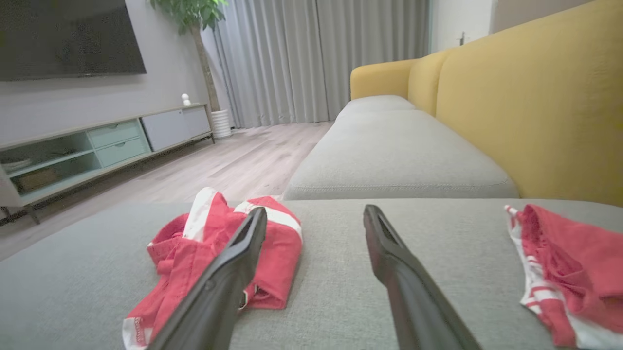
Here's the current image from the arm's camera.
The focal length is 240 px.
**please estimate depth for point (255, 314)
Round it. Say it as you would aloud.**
Twenty-two centimetres.

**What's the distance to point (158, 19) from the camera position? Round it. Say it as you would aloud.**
Two hundred fifty-six centimetres.

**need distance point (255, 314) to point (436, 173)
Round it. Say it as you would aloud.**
Fifty centimetres.

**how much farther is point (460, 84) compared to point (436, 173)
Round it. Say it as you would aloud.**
Forty-two centimetres.

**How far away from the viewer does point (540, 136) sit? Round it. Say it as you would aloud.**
Forty-eight centimetres.

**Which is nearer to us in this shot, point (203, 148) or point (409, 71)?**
Point (409, 71).

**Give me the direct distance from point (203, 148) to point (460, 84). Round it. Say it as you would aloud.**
Two hundred sixty-nine centimetres.

